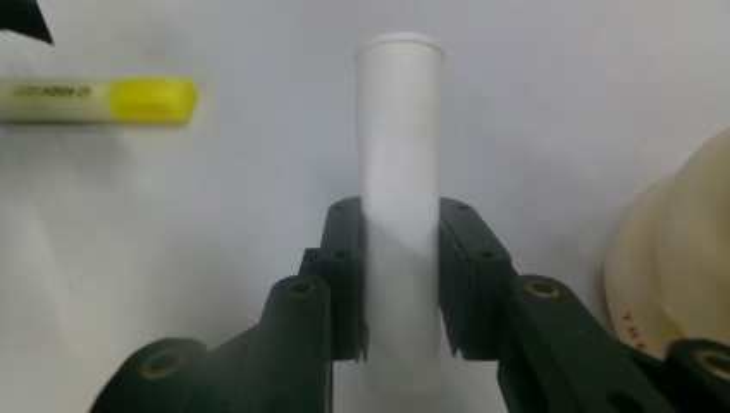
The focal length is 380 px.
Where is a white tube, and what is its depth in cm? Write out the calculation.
Position in the image: (398, 57)
Endpoints: (400, 33), (400, 391)
Size in pixels = 391 - 33 = 358 px
True size: about 8.2 cm
Distance = focal length * true size / size in pixels = 380 * 8.2 / 358 = 8.7 cm
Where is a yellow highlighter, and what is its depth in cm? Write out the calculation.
Position in the image: (150, 98)
Endpoints: (98, 81), (98, 121)
Size in pixels = 121 - 81 = 40 px
True size: about 2.2 cm
Distance = focal length * true size / size in pixels = 380 * 2.2 / 40 = 20.9 cm
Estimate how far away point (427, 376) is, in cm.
8.6
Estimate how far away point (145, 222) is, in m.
0.18
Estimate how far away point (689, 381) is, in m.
0.05
